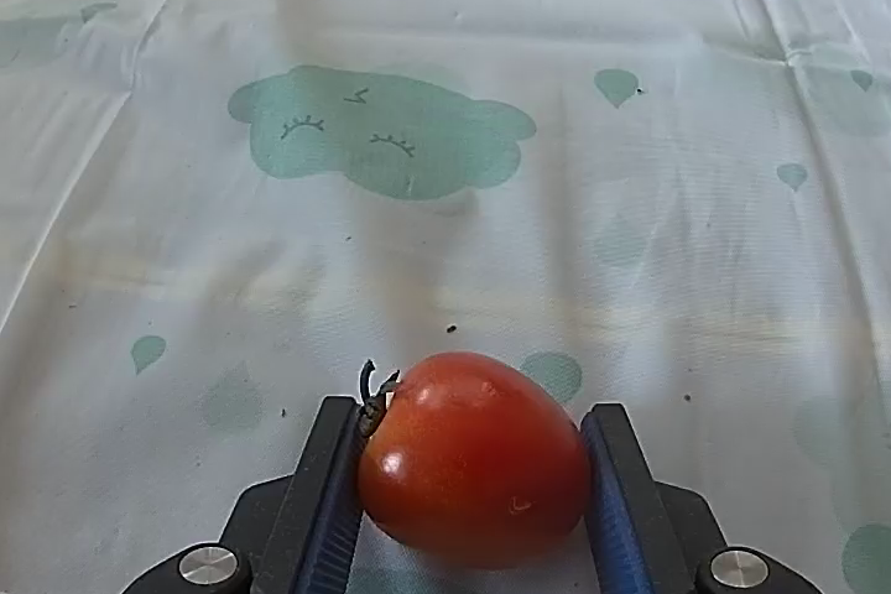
The camera sees the smooth red tomato at a depth of 10cm.
A grasp on the smooth red tomato requires a jaw opening of about 3cm.
